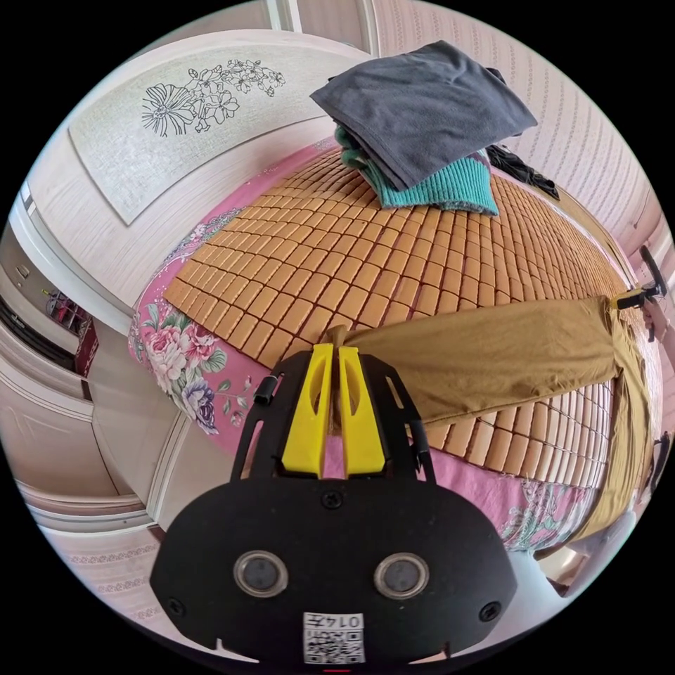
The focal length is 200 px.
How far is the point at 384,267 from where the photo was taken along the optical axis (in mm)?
226

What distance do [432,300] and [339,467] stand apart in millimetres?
193

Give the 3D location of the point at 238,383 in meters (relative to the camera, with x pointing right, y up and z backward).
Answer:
(-0.105, -0.041, -0.186)

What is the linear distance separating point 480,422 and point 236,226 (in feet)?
1.49

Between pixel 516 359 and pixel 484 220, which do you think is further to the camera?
pixel 484 220

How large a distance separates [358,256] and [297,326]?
118mm

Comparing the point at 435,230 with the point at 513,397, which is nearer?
the point at 513,397

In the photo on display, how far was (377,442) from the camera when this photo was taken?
67 millimetres

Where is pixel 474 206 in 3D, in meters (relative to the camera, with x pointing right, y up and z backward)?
(0.229, 0.235, -0.243)

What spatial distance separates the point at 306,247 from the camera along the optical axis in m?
0.25

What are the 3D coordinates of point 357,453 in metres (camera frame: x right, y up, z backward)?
(0.006, -0.039, -0.064)

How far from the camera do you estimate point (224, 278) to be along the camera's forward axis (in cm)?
23.7

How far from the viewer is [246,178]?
35.8 cm

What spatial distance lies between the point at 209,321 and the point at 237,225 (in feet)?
0.67

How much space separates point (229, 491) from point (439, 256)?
294 millimetres

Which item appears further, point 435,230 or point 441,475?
point 435,230

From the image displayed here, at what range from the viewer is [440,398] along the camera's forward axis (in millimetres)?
165

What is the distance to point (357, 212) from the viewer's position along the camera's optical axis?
271 mm

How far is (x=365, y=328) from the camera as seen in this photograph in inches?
7.68

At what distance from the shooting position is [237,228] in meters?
0.29

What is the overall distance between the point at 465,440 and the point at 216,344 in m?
0.28
